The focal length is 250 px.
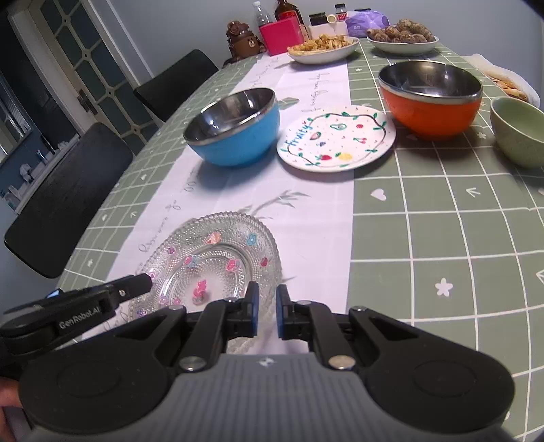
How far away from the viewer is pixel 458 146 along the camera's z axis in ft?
0.732

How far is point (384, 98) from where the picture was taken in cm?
24.5

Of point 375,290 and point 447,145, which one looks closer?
point 375,290

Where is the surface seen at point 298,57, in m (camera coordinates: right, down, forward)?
(0.072, -0.413, 0.508)

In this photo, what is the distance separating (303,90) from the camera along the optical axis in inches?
17.28

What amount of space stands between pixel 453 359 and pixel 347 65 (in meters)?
0.602

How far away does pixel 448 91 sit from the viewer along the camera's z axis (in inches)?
8.83

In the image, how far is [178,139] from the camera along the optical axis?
1.625 ft

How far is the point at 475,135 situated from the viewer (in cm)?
22.1

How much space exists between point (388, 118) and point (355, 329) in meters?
0.288

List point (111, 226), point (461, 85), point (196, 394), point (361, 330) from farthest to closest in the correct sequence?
point (111, 226) > point (461, 85) > point (361, 330) > point (196, 394)

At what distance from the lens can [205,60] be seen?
86.6 cm

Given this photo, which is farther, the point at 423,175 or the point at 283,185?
the point at 283,185

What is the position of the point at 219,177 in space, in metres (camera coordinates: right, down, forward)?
(-0.067, -0.071, 0.338)

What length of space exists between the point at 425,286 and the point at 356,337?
11.9 cm

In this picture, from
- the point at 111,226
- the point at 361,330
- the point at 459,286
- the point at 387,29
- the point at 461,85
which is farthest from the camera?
the point at 387,29

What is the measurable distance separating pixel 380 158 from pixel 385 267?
0.135 metres

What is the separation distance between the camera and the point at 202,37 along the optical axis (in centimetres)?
90.3

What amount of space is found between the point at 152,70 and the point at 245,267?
55.52 inches

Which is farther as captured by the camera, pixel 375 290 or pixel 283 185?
pixel 283 185

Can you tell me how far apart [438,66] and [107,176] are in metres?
0.740

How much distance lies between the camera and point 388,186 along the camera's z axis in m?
0.227

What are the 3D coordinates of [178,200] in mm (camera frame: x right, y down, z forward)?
(-127, -41, 342)
